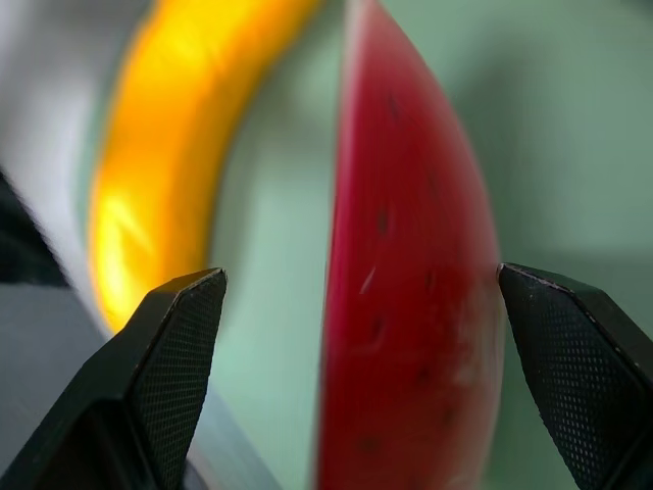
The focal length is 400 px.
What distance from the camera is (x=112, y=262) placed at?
136mm

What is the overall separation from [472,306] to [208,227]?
10.0 cm

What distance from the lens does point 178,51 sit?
0.133 metres

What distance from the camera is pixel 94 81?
0.192 m

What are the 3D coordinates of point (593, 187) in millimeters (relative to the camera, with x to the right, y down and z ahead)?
(76, -16, 111)

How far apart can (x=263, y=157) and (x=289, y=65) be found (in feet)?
0.116

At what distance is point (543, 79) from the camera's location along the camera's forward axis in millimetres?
118

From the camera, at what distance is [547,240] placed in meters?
0.114

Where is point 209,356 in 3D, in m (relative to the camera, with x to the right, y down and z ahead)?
(-0.026, 0.026, 0.092)

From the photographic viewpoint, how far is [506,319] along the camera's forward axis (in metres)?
0.104

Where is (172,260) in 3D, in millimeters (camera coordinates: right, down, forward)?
(-51, 6, 138)

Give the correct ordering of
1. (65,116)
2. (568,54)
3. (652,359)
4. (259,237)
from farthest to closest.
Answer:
1. (65,116)
2. (259,237)
3. (568,54)
4. (652,359)

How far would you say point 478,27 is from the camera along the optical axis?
12.5 cm

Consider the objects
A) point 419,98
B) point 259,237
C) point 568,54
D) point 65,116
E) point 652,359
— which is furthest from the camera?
point 65,116

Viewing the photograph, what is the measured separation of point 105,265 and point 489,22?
14.8cm

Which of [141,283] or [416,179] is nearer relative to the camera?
[416,179]

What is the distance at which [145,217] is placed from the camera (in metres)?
0.135

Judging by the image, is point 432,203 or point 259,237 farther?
point 259,237

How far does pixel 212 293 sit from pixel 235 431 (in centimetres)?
7.8

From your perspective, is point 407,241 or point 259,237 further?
point 259,237

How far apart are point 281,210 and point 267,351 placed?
52 millimetres

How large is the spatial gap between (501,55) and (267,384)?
13.3cm

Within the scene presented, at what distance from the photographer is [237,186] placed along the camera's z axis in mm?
155
